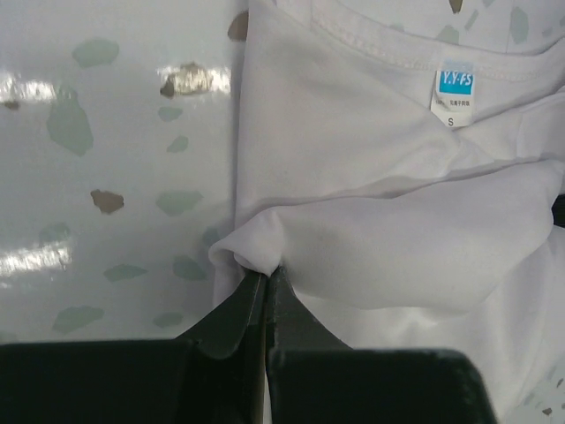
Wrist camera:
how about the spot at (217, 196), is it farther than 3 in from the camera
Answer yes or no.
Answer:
Yes.
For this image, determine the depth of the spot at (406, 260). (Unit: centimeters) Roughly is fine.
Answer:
15 cm.
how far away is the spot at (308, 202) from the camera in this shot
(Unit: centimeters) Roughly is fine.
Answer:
15 cm.
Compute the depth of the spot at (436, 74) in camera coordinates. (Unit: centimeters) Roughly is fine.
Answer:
16 cm.
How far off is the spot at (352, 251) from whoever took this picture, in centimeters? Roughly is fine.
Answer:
15 cm.
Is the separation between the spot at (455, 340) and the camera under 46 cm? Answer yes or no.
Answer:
Yes.
